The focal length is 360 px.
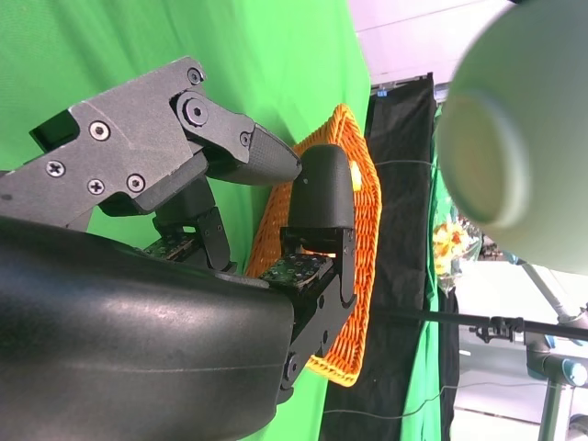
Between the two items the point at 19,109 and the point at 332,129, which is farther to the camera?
the point at 332,129

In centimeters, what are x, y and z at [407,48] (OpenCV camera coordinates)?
(76.2, -119.2, 246.3)

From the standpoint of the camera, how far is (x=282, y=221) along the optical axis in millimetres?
364

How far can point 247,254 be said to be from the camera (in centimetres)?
36.4

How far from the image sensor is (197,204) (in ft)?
0.53

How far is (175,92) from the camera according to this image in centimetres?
10.4

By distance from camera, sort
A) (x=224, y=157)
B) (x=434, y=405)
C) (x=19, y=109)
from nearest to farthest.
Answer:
(x=224, y=157)
(x=19, y=109)
(x=434, y=405)

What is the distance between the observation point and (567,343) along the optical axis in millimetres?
1416

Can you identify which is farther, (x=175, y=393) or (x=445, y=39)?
(x=445, y=39)

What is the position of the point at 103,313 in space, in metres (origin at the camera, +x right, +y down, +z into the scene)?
(-0.036, 0.017, 0.065)

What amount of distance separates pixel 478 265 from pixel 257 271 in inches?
73.41

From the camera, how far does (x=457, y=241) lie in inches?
39.49

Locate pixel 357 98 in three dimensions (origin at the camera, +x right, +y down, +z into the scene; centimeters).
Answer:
(11.9, -23.9, 70.4)

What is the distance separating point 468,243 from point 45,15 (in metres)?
1.04

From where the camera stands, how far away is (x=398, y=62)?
2574 millimetres

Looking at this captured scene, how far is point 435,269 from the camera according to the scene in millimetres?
1030

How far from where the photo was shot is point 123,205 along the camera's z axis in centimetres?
10.0

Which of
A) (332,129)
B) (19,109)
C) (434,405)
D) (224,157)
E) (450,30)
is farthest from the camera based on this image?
(450,30)

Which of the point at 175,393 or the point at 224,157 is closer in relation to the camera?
the point at 175,393

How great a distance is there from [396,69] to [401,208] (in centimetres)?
196.5

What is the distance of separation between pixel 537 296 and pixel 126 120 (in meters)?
2.05

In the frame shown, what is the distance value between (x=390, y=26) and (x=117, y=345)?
272.4 centimetres

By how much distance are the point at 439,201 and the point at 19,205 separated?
1.11 meters
